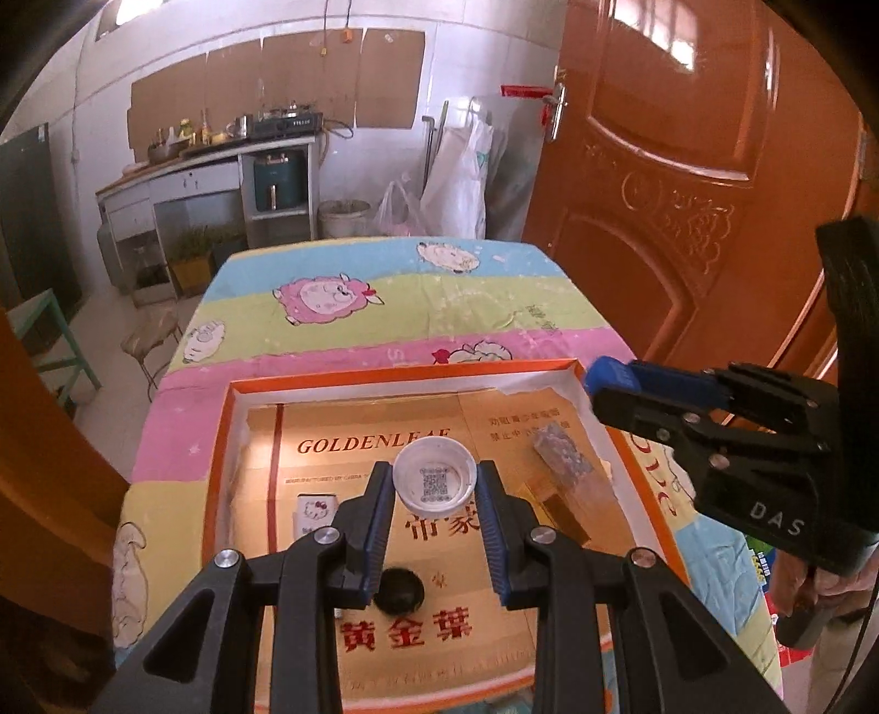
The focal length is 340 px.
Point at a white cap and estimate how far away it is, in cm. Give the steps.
Pixel: (434, 472)
Opposite edges: (434, 436), (434, 518)
Size in the image = 518 - 436 = 82 px
Physical size: about 3.0 cm
Distance = focal length * physical size / size in the image = 340 * 3.0 / 82 = 12.4 cm
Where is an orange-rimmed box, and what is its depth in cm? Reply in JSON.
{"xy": [291, 437], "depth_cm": 23.4}
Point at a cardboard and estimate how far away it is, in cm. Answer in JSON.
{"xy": [377, 105], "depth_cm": 135.8}
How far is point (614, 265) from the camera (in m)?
0.657
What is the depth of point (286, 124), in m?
0.982
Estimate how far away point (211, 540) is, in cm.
15.2
